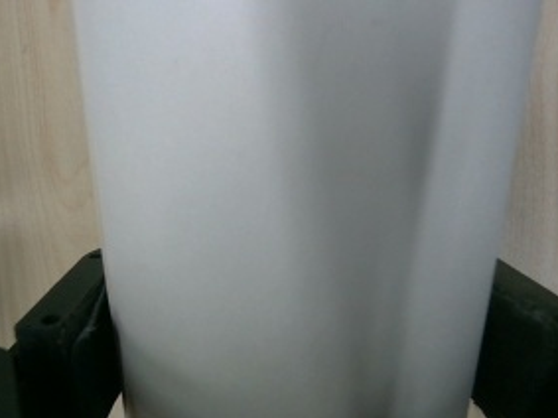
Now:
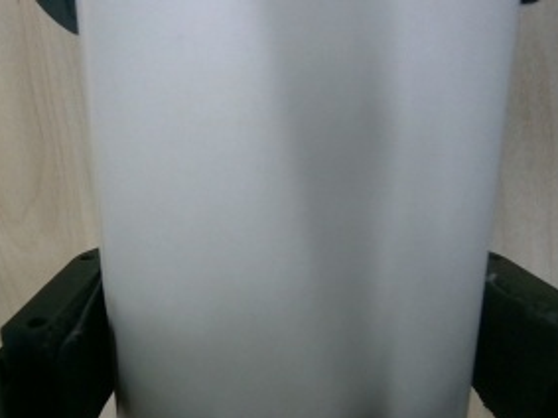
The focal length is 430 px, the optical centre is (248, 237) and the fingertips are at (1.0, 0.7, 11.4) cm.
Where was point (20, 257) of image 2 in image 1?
[65, 217]
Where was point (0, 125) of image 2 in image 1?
[64, 82]
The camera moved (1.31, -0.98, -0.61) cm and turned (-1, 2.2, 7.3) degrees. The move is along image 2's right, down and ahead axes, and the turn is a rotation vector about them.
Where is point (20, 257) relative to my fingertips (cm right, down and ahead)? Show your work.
In image 1: (65, 217)
Lens distortion: small
With the camera's turn undone = (65, 217) rotated by (1, -2.2, -7.3) degrees = (44, 234)
Disparity in x = 44 - 20 = 24 px
Pixels from centre = 44 - 248 = -204 px
Depth = (focal length · move right - pixels from centre · move ahead) / disparity = (430 · 1.31 - (-204) · (-0.61)) / 24 = (563.3 - 124.44) / 24 = 438.86 / 24 = 18.3 cm
Right of the camera = (x - centre x) · depth / focal length = (20 - 248) · 18.3 / 430 = -9.7 cm
Down from the camera = (y - centre y) · depth / focal length = (257 - 237) · 18.3 / 430 = 0.9 cm
From the fingertips = (right, down, depth) - fingertips = (-9.7, 0.9, 18.3) - (1.0, 0.7, 11.4) = (-10.7, 0.2, 6.9) cm
Between the fingers? no
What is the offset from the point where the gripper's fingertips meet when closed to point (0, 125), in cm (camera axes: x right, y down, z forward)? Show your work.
In image 1: (64, 82)
Lens distortion: small
With the camera's turn undone = (64, 82) rotated by (1, -2.2, -7.3) degrees = (24, 97)
Disparity in y = 97 - 125 = -28 px
Pixels from centre = 97 - 237 = -140 px
Depth = (focal length · move down - pixels from centre · move ahead) / disparity = (430 · (-0.98) - (-140) · (-0.61)) / (-28) = (-421.4 - 85.4) / (-28) = -506.8 / (-28) = 18.1 cm
Right of the camera = (x - centre x) · depth / focal length = (0 - 248) · 18.1 / 430 = -10.4 cm
Down from the camera = (y - centre y) · depth / focal length = (125 - 237) · 18.1 / 430 = -4.7 cm
From the fingertips = (right, down, depth) - fingertips = (-10.4, -4.7, 18.1) - (1.0, 0.7, 11.4) = (-11.4, -5.4, 6.7) cm
Between the fingers? no
